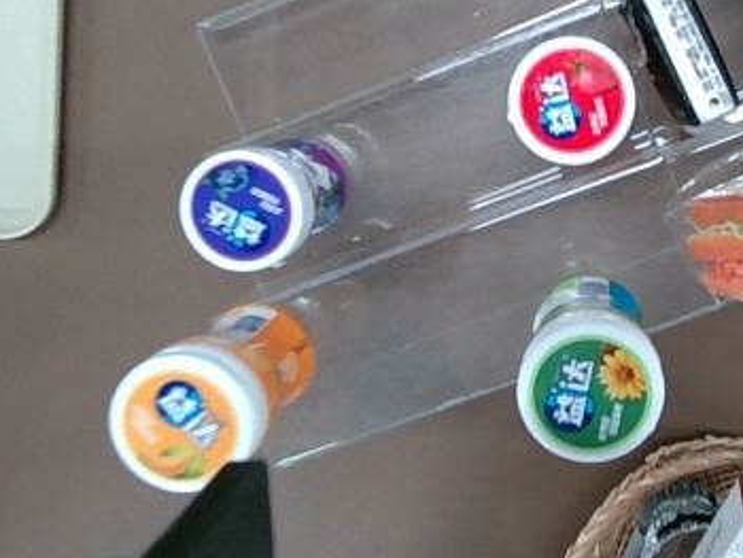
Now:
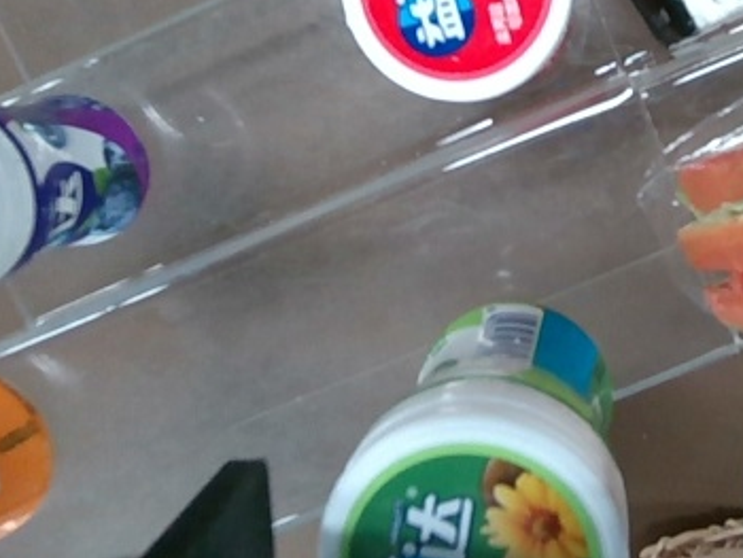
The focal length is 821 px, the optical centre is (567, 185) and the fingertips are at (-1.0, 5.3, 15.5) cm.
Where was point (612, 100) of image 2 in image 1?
[651, 162]
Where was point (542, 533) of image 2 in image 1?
[625, 378]
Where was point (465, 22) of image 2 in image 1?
[576, 122]
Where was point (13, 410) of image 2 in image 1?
[298, 330]
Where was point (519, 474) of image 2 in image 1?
[615, 349]
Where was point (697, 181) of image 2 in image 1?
[699, 212]
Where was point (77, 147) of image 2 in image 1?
[319, 175]
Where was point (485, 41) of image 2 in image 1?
[586, 133]
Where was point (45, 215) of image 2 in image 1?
[315, 216]
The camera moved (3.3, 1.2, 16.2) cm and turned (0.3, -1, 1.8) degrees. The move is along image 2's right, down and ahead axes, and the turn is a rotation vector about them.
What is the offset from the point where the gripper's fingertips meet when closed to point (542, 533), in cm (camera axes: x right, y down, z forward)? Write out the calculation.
In image 1: (625, 378)
Lens distortion: small
Corrected for the turn = (625, 378) rotated by (-0.3, 1, -1.8) degrees = (646, 381)
Shift in y = 381 − 533 = -152 px
Pixels from centre = 381 − 185 = 196 px
Depth = (focal length × move down − pixels from centre × move ahead) ÷ shift = (821 × 1.2 − 196 × 16.2) ÷ (-152) = (985.2 − 3175.2) ÷ (-152) = -2190 ÷ (-152) = 14.4 cm
Right of the camera = (x − centre x) × depth ÷ focal length = (542 − 567) × 14.4 ÷ 821 = -0.4 cm
Down from the camera = (y − centre y) × depth ÷ focal length = (533 − 185) × 14.4 ÷ 821 = 6.1 cm
From the fingertips = (right, down, depth) − fingertips = (-0.4, 6.1, 14.4) − (-1.0, 5.3, 15.5) = (0.6, 0.8, -1.1) cm
Would closing now pinch that exact spot? yes
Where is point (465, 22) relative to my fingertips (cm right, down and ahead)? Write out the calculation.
In image 1: (576, 122)
Lens distortion: small
Corrected for the turn = (576, 122) rotated by (-0.3, 1, -1.8) degrees = (588, 126)
Shift in x = 588 − 465 = 123 px
Pixels from centre = 588 − 567 = 21 px
Depth = (focal length × move right − pixels from centre × move ahead) ÷ shift = (821 × 3.3 − 21 × 16.2) ÷ 123 = (2709.3 − 340.2) ÷ 123 = 2369.1 ÷ 123 = 19.3 cm
Right of the camera = (x − centre x) × depth ÷ focal length = (465 − 567) × 19.3 ÷ 821 = -2.4 cm
Down from the camera = (y − centre y) × depth ÷ focal length = (22 − 185) × 19.3 ÷ 821 = -3.8 cm
From the fingertips = (right, down, depth) − fingertips = (-2.4, -3.8, 19.3) − (-1.0, 5.3, 15.5) = (-1.4, -9.1, 3.8) cm
Would closing now pinch that exact spot? no
